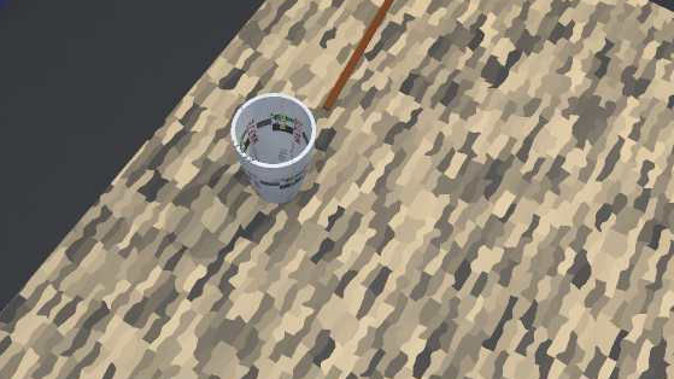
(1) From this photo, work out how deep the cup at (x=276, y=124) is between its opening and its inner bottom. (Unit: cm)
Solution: Approx. 11.9 cm
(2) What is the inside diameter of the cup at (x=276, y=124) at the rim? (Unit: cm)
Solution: Approx. 7.4 cm
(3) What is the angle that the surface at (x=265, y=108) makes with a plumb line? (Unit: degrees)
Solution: Approx. 3 degrees
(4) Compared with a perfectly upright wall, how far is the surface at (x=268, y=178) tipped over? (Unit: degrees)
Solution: Approx. 4 degrees
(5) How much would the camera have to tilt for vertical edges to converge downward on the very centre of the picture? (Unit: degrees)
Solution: Approx. 24 degrees
